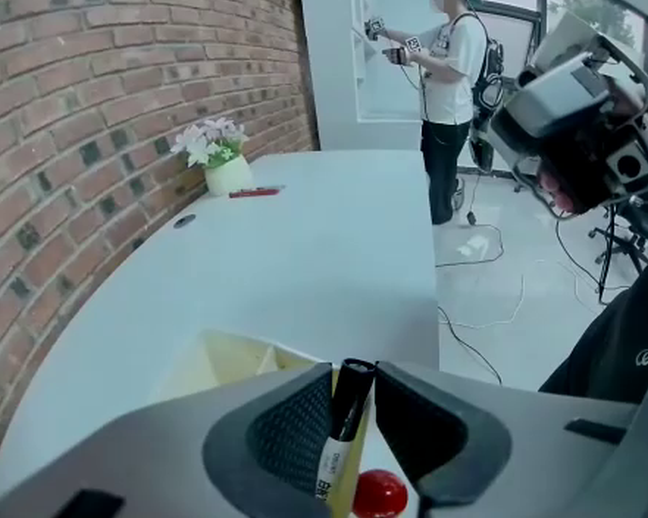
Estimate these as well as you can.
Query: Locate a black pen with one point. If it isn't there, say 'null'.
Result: (340, 445)
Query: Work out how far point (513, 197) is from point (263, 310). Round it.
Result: Close to 2.47 metres.
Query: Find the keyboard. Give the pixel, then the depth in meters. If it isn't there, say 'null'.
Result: null
